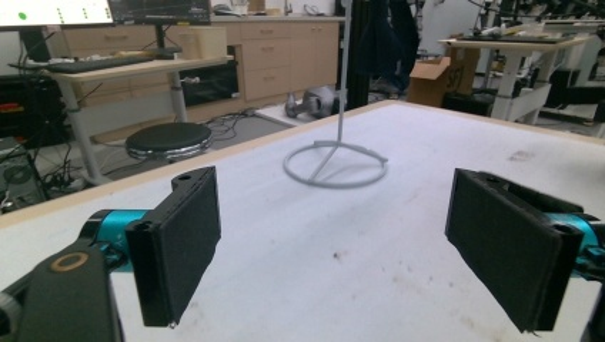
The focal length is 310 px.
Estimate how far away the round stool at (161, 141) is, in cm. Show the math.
Actual size: about 29.7 cm
Endpoints: (126, 141), (210, 141)
Size in the image = 210 - 126 = 84 px
Depth = focal length * actual size / size in the image = 310 * 29.7 / 84 = 109.6 cm
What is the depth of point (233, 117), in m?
2.851
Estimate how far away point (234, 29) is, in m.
2.680
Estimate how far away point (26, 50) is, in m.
1.318
